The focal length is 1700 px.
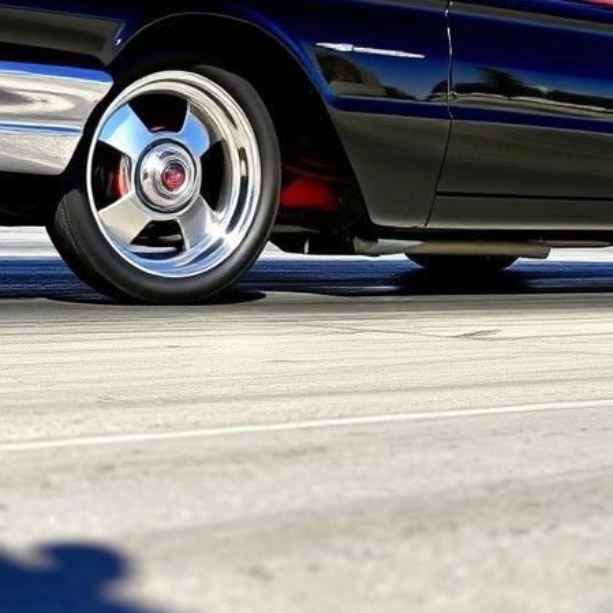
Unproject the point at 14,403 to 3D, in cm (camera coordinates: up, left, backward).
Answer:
(-17, 52, -305)

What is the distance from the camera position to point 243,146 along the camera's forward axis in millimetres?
5278

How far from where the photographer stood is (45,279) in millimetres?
6435

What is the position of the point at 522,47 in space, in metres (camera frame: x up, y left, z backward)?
(0.89, -0.74, -5.81)

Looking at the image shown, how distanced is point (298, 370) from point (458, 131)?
2.06 m

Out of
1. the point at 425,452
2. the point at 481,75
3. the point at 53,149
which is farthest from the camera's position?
the point at 481,75

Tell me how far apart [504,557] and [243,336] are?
252 centimetres

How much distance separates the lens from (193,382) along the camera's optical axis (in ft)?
11.2

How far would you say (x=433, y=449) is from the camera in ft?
8.86

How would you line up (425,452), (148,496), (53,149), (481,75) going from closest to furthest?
(148,496) → (425,452) → (53,149) → (481,75)

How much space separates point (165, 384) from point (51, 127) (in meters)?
1.56

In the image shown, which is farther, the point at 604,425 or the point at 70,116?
the point at 70,116

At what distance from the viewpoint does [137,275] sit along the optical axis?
5215 millimetres

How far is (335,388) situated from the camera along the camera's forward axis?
3434 millimetres

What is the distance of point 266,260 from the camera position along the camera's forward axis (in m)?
8.47

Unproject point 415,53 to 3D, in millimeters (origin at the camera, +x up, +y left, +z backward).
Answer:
(816, -353, -5469)

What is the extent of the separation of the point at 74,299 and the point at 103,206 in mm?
437

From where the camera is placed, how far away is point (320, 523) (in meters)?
2.12

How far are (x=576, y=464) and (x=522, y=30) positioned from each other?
345cm

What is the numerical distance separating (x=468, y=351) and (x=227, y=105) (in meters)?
1.34

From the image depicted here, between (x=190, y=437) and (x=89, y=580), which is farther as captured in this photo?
(x=190, y=437)

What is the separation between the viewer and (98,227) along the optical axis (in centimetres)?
507

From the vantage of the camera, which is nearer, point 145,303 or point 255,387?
point 255,387
